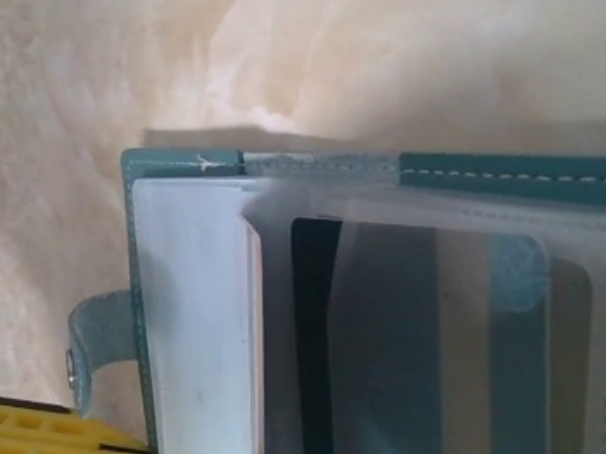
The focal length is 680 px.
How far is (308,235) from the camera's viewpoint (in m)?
0.124

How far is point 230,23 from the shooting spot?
0.488 ft

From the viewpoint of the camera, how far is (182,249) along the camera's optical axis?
155mm

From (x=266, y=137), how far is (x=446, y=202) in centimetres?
5.3

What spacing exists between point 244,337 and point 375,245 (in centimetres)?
3.7

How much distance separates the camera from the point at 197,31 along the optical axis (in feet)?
0.522

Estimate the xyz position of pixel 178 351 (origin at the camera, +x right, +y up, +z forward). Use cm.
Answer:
(-3.0, -3.0, 16.1)

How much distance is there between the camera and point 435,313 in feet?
0.339

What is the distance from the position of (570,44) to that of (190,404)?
113mm

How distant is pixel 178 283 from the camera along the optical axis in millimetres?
157

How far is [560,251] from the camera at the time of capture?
0.278ft

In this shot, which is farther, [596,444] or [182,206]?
[182,206]

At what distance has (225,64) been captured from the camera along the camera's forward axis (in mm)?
152

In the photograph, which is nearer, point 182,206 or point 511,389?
point 511,389

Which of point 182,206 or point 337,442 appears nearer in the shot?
point 337,442

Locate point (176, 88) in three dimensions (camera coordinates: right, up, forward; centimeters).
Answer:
(-3.2, 3.5, 17.0)

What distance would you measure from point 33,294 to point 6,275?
4.3cm

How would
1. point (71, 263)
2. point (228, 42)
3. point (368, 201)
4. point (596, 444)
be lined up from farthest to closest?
point (71, 263)
point (228, 42)
point (368, 201)
point (596, 444)

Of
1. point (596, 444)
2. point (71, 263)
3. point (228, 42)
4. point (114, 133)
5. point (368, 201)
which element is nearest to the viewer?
point (596, 444)

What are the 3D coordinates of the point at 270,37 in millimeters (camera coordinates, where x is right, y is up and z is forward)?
(-7, 38, 138)

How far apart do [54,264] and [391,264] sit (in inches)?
7.44

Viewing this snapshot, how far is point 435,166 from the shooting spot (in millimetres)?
108

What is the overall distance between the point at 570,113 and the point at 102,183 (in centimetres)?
15.9
